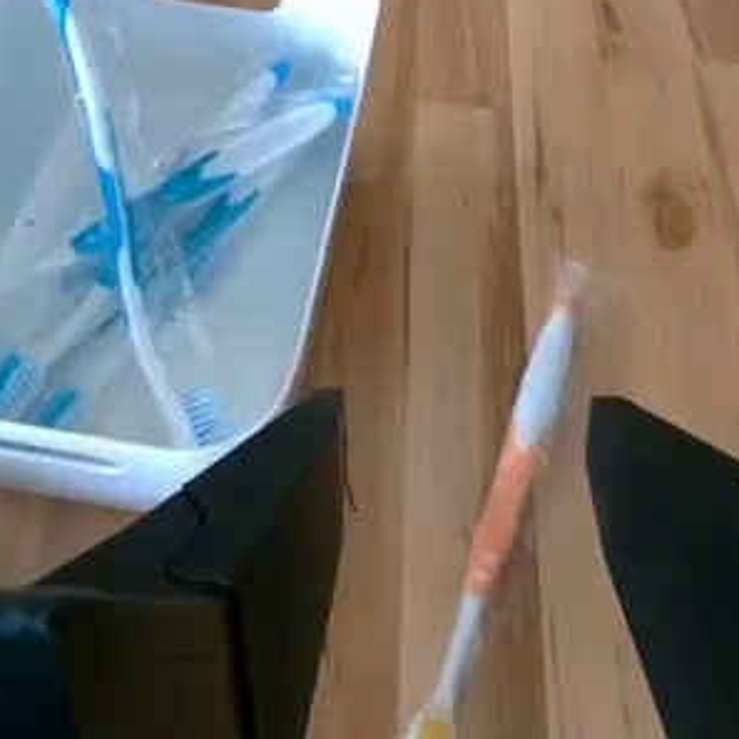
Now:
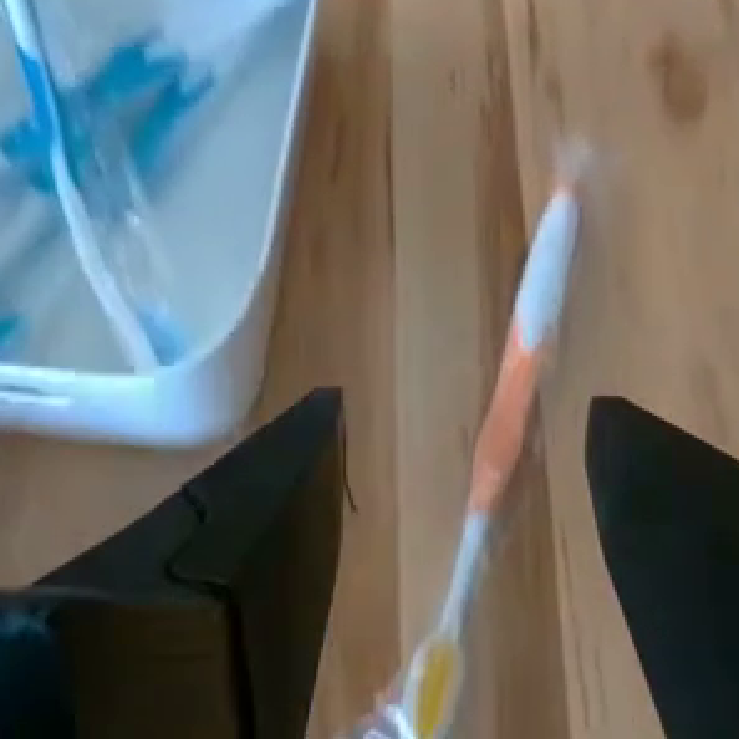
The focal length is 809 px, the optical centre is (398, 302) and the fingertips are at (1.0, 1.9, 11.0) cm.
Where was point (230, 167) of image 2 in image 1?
[267, 272]
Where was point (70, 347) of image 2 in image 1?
[119, 423]
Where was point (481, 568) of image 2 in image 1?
[474, 648]
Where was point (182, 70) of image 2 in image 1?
[231, 187]
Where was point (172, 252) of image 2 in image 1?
[214, 344]
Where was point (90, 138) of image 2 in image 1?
[151, 241]
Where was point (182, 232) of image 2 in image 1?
[223, 326]
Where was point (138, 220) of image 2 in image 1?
[186, 314]
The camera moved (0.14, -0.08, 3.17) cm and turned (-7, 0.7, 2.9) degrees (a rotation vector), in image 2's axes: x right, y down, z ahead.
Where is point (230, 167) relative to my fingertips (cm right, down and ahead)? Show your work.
In image 1: (267, 272)
Lens distortion: small
Without the rotation = (267, 272) rotated by (7, -0.7, -2.9) degrees = (251, 179)
Parallax in x = 251 - 230 = 21 px
Pixels from centre = 251 - 398 = -147 px
Depth = (focal length * move right - pixels from centre * move ahead) / parallax = (809 * 0.14 - (-147) * 3.17) / 21 = (113.26 - (-465.99)) / 21 = 579.25 / 21 = 27.6 cm
Right of the camera = (x - centre x) * depth / focal length = (230 - 398) * 27.6 / 809 = -5.7 cm
Down from the camera = (y - centre y) * depth / focal length = (167 - 302) * 27.6 / 809 = -4.6 cm
Offset = (right, down, depth) - fingertips = (-5.7, -4.6, 27.6) - (1.0, 1.9, 11.0) = (-6.7, -6.5, 16.6) cm
Would the fingertips close on that exact spot? no
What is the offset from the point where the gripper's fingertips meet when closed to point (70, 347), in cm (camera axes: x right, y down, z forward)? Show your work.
In image 1: (119, 423)
Lens distortion: small
Without the rotation = (119, 423) rotated by (7, -0.7, -2.9) degrees = (115, 338)
Parallax in x = 115 - 70 = 45 px
Pixels from centre = 115 - 398 = -283 px
Depth = (focal length * move right - pixels from centre * move ahead) / parallax = (809 * 0.14 - (-283) * 3.17) / 45 = (113.26 - (-897.11)) / 45 = 1010.37 / 45 = 22.5 cm
Right of the camera = (x - centre x) * depth / focal length = (70 - 398) * 22.5 / 809 = -9.1 cm
Down from the camera = (y - centre y) * depth / focal length = (347 - 302) * 22.5 / 809 = 1.3 cm
Offset = (right, down, depth) - fingertips = (-9.1, 1.3, 22.5) - (1.0, 1.9, 11.0) = (-10.1, -0.6, 11.5) cm
Would the fingertips close on that exact spot? no
